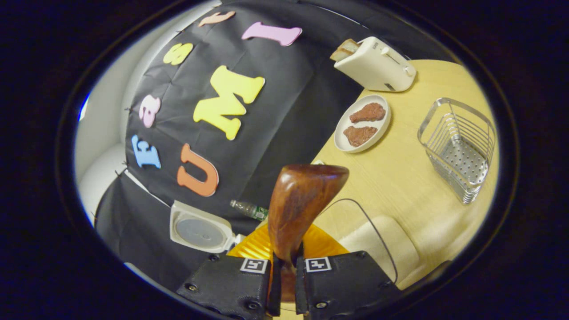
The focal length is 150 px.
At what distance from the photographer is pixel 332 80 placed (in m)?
0.52

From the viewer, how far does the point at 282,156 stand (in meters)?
0.67

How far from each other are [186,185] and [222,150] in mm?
384

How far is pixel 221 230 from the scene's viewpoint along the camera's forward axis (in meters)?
0.38

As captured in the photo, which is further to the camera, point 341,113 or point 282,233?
point 341,113

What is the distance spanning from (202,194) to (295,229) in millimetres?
876

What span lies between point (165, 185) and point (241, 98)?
2.707ft

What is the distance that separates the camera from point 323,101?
0.56 meters

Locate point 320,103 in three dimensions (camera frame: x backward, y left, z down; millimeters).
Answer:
(-570, -156, -294)

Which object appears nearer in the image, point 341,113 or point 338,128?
point 338,128

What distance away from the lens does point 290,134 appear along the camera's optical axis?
2.066 ft

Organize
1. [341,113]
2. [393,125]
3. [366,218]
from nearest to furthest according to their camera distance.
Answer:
[366,218] < [393,125] < [341,113]

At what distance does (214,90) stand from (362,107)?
665 mm

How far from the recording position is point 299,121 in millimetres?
606

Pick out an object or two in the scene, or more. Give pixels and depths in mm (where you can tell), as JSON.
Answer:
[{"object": "wire chopstick holder", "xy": [460, 149]}, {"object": "pale wood-grain counter", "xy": [400, 173], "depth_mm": 205}, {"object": "glossy brown wooden spoon", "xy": [302, 195], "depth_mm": 60}]

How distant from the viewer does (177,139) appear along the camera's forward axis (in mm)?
648

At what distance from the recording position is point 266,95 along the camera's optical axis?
1.863 ft

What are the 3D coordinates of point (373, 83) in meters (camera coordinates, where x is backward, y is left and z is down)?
(-0.292, -0.255, -0.258)
